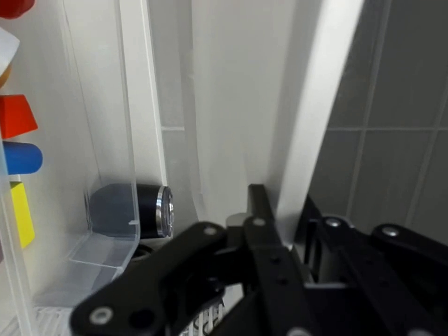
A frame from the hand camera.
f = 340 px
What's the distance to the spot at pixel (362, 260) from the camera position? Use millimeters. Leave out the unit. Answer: 99
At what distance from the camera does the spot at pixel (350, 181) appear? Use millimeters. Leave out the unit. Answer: 554
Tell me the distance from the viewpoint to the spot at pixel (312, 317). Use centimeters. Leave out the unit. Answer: 7.4
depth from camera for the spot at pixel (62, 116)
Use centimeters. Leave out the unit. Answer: 40.7
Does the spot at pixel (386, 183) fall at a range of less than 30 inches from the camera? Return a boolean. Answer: True
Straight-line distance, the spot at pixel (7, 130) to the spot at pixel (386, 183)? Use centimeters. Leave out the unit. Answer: 52.0
